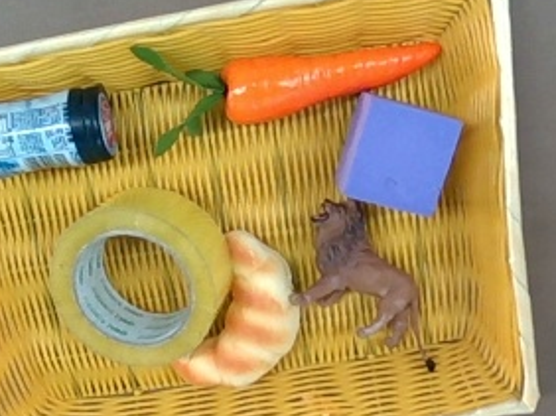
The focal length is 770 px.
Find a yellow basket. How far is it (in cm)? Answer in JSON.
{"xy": [60, 413], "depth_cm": 57.1}
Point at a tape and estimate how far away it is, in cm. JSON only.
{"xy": [129, 334], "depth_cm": 51.9}
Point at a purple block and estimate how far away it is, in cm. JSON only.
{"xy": [401, 146], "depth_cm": 46.3}
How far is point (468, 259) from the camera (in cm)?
54.0
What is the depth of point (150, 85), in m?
0.509
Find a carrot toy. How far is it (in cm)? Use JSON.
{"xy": [257, 87], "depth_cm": 47.6}
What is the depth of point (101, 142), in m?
0.478
